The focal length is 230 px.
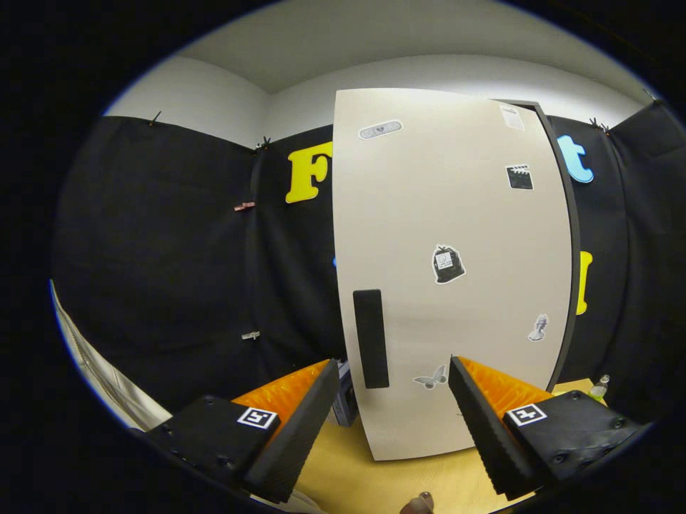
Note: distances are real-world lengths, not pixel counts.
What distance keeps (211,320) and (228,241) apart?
1.352ft

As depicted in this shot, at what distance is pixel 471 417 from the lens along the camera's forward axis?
7.5cm

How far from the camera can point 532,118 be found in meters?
0.228

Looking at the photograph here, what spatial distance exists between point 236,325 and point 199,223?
544 mm

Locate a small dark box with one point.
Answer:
(343, 403)

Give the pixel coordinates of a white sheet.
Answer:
[105,378]

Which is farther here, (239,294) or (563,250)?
(239,294)

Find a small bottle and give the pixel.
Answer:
(599, 387)

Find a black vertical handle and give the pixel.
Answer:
[370,338]

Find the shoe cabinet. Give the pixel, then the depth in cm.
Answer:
[562,214], 22.7 cm

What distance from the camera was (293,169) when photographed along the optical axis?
1.060 meters

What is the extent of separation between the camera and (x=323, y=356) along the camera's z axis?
101.9 cm

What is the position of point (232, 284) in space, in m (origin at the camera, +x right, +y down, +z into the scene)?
(-0.522, 0.137, 1.005)

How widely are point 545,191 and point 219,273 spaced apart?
1.132 meters

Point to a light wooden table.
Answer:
[387,477]

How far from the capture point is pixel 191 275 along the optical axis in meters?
0.830

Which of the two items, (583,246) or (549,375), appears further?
(583,246)

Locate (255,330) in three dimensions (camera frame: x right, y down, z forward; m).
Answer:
(-0.453, 0.403, 1.065)

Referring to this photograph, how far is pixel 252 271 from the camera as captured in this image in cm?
109.2

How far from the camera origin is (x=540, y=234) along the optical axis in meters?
0.243

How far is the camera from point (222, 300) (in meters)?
0.945

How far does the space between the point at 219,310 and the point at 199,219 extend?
45.9 cm

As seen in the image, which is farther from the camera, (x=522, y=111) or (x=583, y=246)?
(x=583, y=246)
